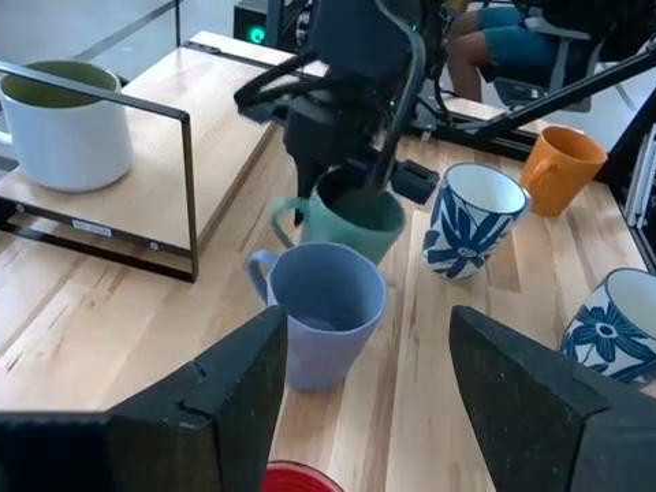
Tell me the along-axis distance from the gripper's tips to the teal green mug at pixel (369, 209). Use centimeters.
The teal green mug at pixel (369, 209): 29.0 centimeters.
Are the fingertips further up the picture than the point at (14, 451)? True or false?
True.
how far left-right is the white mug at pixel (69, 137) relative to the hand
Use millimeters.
My estimate is 236 millimeters left.
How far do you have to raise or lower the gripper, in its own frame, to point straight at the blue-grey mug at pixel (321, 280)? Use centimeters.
Move 9.7 centimeters down.
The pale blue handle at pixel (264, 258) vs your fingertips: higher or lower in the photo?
The pale blue handle at pixel (264, 258) is higher in the photo.
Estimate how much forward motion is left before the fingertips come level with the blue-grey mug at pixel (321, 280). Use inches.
About 9.6 inches.
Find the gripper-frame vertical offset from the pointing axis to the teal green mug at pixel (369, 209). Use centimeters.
Go 4.7 centimeters down.
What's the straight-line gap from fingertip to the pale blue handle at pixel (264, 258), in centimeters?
25.0 centimeters, roughly.
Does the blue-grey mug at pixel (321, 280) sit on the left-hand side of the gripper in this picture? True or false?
true
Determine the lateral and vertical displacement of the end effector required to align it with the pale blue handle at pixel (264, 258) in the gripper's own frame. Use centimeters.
You'd move 6.7 centimeters left and 7.2 centimeters down.
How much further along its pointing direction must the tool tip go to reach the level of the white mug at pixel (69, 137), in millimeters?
283 millimeters or so.
